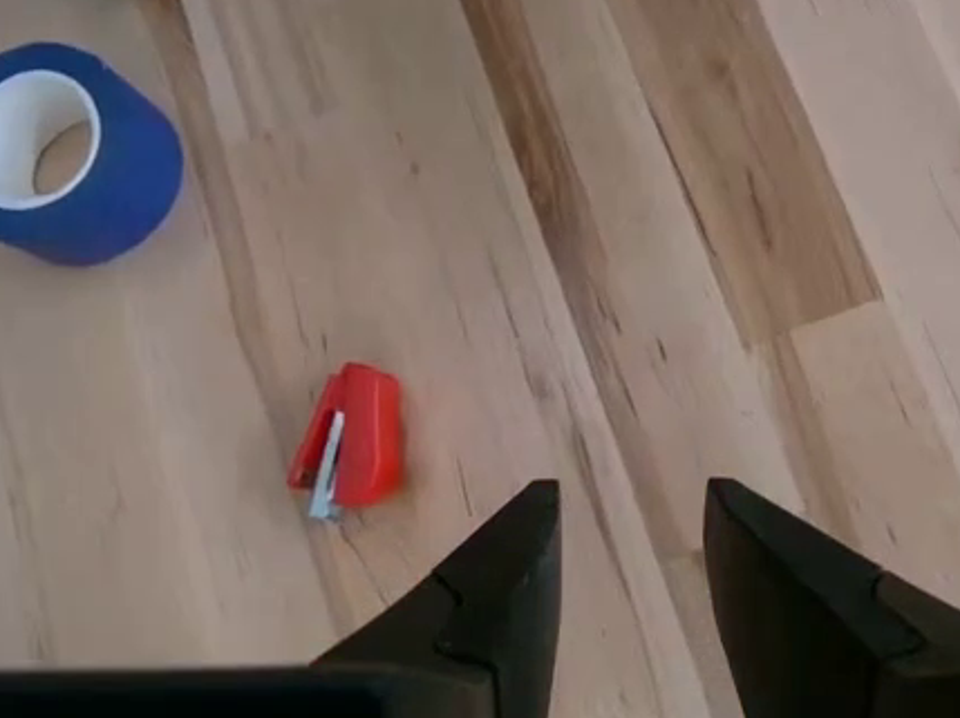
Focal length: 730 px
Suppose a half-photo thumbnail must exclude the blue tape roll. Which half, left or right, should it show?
right
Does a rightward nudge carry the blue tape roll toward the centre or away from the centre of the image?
toward the centre
